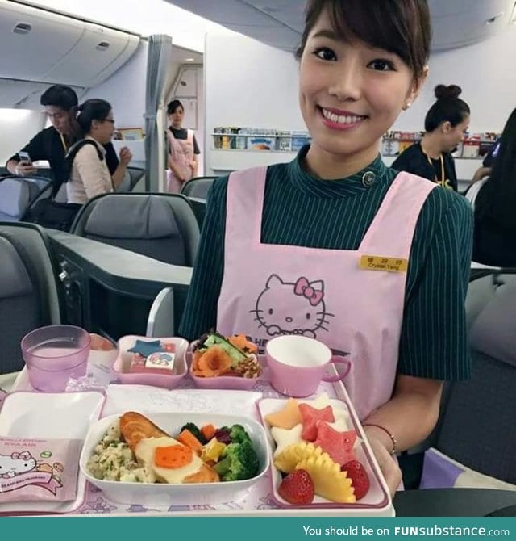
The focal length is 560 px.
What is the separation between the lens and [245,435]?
0.64 m

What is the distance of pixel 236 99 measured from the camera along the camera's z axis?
277 inches

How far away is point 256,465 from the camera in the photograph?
604mm

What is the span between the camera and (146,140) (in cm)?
531

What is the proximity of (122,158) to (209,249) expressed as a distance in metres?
3.04

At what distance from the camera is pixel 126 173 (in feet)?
19.0

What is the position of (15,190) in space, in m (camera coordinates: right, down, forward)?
(-2.25, -0.74, 5.23)

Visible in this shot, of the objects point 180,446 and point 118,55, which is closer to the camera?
point 180,446

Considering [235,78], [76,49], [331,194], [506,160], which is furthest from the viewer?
[235,78]

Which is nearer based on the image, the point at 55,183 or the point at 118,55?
the point at 55,183

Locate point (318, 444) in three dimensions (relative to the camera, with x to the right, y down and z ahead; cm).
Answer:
(7, 19, 63)

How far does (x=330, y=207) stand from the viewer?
2.92 ft

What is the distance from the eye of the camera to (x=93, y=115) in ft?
11.1

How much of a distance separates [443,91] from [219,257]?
8.12ft

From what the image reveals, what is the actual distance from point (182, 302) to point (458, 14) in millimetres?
3845

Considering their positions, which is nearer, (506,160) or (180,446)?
(180,446)

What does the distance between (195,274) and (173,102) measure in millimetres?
5640

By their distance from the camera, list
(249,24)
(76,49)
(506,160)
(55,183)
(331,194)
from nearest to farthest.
(331,194)
(506,160)
(55,183)
(249,24)
(76,49)

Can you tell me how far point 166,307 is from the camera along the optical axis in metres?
1.46

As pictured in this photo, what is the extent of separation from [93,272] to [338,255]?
103 cm

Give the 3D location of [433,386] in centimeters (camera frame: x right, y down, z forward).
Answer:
(27, 18, 86)

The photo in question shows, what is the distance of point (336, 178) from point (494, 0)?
3889mm

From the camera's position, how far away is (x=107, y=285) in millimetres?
1618
